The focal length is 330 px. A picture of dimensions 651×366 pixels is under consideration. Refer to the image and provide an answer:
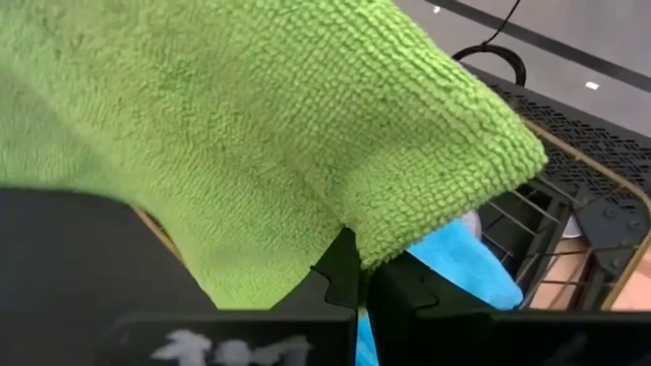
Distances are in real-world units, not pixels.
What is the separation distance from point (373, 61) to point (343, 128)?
20 millimetres

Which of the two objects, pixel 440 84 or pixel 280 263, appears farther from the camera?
pixel 280 263

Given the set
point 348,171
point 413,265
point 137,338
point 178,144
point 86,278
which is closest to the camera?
point 137,338

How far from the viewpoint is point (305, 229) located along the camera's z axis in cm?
11.9

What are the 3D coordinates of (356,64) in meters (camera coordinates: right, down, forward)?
(0.008, -0.031, 0.086)

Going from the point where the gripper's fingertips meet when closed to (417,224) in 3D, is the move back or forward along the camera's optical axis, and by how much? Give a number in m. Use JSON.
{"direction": "back", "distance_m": 0.027}

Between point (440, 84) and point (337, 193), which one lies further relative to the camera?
point (337, 193)

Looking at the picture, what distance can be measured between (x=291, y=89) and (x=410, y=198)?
0.151 ft

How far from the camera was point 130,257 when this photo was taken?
32.1cm

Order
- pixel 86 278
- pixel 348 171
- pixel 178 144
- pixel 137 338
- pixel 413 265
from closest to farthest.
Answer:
pixel 137 338, pixel 413 265, pixel 348 171, pixel 178 144, pixel 86 278

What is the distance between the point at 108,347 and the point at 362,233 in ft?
0.208

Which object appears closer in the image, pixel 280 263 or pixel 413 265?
pixel 413 265

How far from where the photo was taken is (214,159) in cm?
12.4

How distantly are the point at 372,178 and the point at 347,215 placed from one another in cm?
1.5

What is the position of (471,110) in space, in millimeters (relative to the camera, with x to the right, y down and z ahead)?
(34, -18, 78)

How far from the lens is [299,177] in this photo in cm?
11.3

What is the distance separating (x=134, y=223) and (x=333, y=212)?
298 millimetres

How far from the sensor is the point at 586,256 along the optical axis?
32.7 centimetres

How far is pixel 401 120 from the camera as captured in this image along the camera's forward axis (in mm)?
85

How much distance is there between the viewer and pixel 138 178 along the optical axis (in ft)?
0.448

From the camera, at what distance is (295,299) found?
0.199 ft

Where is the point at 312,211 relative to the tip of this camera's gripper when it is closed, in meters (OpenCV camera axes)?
(-0.015, -0.009, 0.007)

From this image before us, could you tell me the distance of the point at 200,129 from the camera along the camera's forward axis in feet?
0.392

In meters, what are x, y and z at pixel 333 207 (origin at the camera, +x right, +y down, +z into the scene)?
(0.002, 0.007, 0.108)

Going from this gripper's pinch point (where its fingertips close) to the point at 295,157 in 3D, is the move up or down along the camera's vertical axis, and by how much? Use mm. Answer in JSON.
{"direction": "up", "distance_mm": 28}

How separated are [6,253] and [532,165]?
0.448m

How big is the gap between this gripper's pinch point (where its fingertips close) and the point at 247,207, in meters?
0.046
